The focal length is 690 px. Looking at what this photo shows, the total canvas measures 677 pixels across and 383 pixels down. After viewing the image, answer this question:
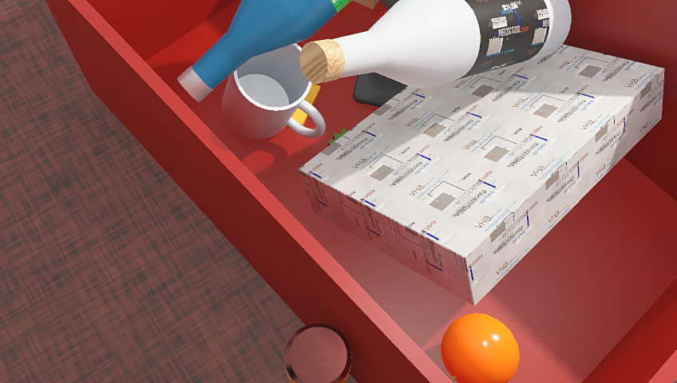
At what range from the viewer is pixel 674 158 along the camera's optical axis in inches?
28.20

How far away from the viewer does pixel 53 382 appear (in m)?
0.654

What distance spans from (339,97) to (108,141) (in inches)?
10.32

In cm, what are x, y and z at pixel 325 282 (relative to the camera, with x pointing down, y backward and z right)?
(6.6, -50.1, -1.0)

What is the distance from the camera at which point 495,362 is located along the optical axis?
606 mm

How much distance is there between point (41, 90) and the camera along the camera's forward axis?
78.8 cm

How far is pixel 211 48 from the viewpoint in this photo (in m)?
0.634

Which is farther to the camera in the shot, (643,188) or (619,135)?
(643,188)

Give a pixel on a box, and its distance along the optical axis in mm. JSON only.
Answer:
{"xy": [484, 162], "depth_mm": 601}

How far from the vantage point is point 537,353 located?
0.679 meters

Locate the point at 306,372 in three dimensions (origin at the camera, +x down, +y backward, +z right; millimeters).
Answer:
(139, -534, -24)

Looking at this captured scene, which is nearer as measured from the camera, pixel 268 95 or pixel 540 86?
pixel 540 86

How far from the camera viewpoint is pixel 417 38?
53.5cm

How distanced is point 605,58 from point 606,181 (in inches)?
5.97

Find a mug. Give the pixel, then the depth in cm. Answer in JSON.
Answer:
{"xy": [270, 88], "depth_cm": 77.0}

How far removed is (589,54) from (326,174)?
0.288m

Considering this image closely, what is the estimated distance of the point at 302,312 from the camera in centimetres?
65.0

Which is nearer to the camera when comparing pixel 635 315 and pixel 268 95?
pixel 635 315

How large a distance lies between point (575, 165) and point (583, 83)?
0.347 feet

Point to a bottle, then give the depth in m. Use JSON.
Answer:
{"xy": [442, 41], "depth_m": 0.542}
